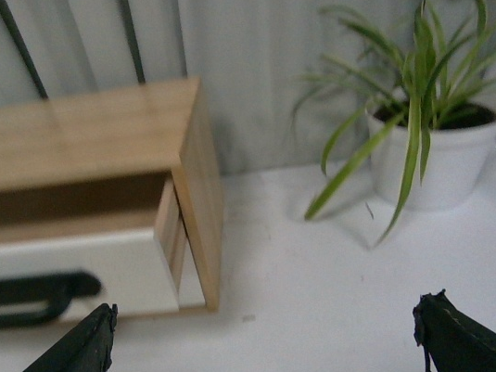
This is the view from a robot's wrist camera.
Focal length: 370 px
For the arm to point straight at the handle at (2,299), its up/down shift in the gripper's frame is 11.6cm down.
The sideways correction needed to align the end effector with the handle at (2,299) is 17.2cm left.
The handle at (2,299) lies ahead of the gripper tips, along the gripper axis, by 13.3cm.
